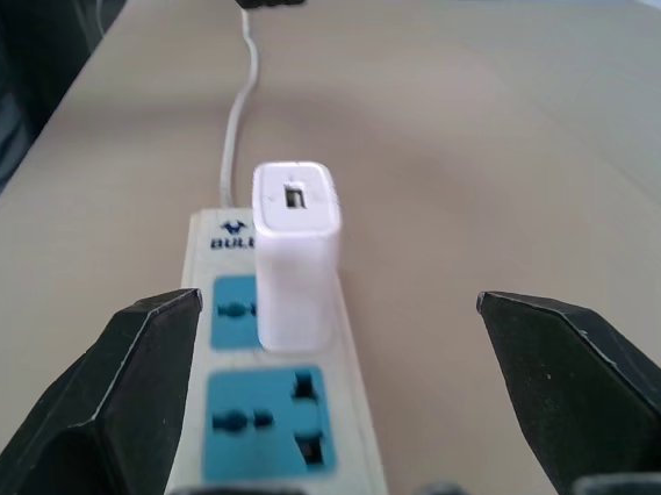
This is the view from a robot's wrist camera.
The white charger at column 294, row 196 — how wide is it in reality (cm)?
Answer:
2.6 cm.
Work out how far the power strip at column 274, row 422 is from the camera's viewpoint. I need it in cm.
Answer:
14.5 cm.
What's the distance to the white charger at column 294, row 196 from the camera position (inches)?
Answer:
6.0 in.
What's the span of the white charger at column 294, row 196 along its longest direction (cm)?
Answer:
6.7 cm.
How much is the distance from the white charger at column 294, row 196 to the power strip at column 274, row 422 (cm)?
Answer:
7.3 cm.
